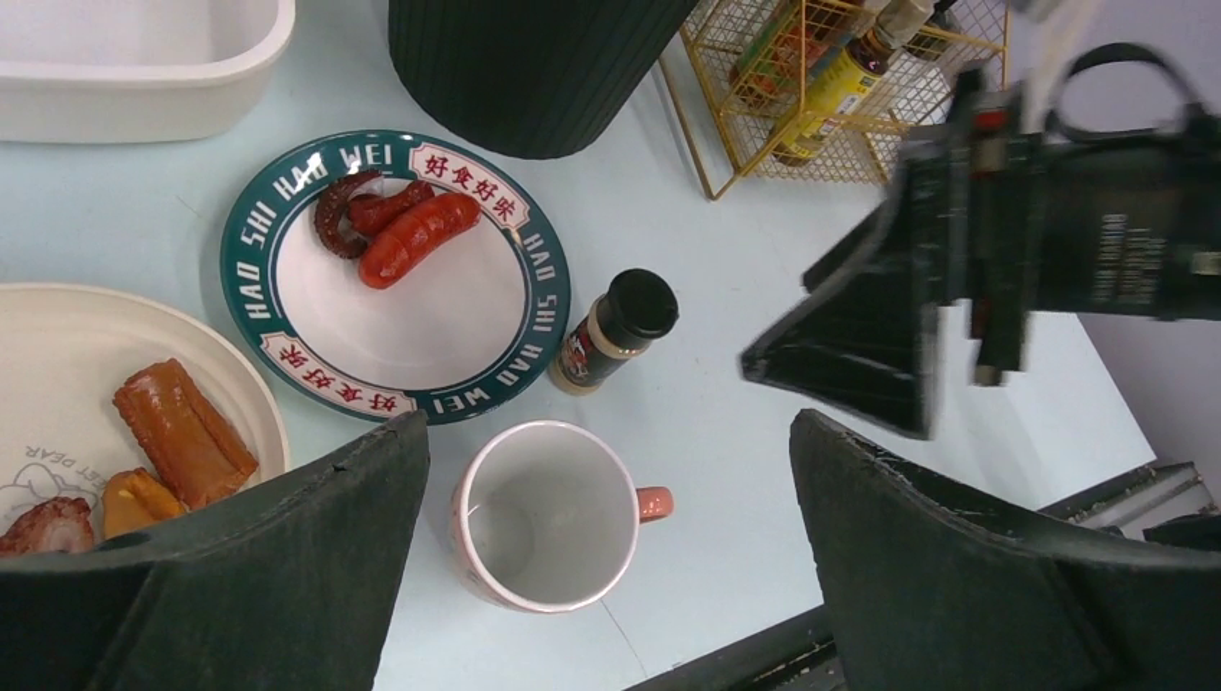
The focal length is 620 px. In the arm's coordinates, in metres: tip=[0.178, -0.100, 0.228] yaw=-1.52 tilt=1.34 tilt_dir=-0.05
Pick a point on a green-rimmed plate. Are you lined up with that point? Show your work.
Green-rimmed plate: pixel (438, 344)
Where the gripper would land if it went straight down: (445, 548)
Offset right in the image ≈ -0.018 m
Offset up in the image ≈ 0.118 m
Image right, in the arm's axes = (cos(yaw), sin(yaw)) = (cos(-1.52), sin(-1.52)) = (0.051, -0.999)
Image up, in the arm's axes = (-sin(yaw), cos(yaw)) = (0.999, 0.051)
Move = offset right × image right + offset up × image up = -0.018 × (0.051, -0.999) + 0.118 × (0.999, 0.051) = (0.117, 0.024) m
Goal = tip + move = (0.178, -0.100) + (0.117, 0.024) = (0.295, -0.076) m
Distance to move = √(0.117² + 0.024²) = 0.119 m
Lined up (within 0.02 m)? 0.119 ≥ 0.02, so no
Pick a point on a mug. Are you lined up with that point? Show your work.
Mug: pixel (549, 507)
Where the gripper would land if it went straight down: (445, 548)
Offset right in the image ≈ 0.047 m
Offset up in the image ≈ 0.020 m
Image right, in the arm's axes = (cos(yaw), sin(yaw)) = (cos(-1.52), sin(-1.52)) = (0.051, -0.999)
Image up, in the arm's axes = (-sin(yaw), cos(yaw)) = (0.999, 0.051)
Move = offset right × image right + offset up × image up = 0.047 × (0.051, -0.999) + 0.020 × (0.999, 0.051) = (0.022, -0.046) m
Goal = tip + move = (0.178, -0.100) + (0.022, -0.046) = (0.200, -0.146) m
Distance to move = √(0.022² + (-0.046)²) = 0.051 m
Lined up (within 0.02 m)? 0.051 ≥ 0.02, so no
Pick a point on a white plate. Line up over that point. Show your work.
White plate: pixel (82, 334)
Where the gripper would land if it went straight down: (445, 548)
Offset right in the image ≈ -0.185 m
Offset up in the image ≈ 0.087 m
Image right, in the arm's axes = (cos(yaw), sin(yaw)) = (cos(-1.52), sin(-1.52)) = (0.051, -0.999)
Image up, in the arm's axes = (-sin(yaw), cos(yaw)) = (0.999, 0.051)
Move = offset right × image right + offset up × image up = -0.185 × (0.051, -0.999) + 0.087 × (0.999, 0.051) = (0.077, 0.189) m
Goal = tip + move = (0.178, -0.100) + (0.077, 0.189) = (0.255, 0.089) m
Distance to move = √(0.077² + 0.189²) = 0.204 m
Lined up before the move (within 0.02 m)? 0.204 ≥ 0.02, so no
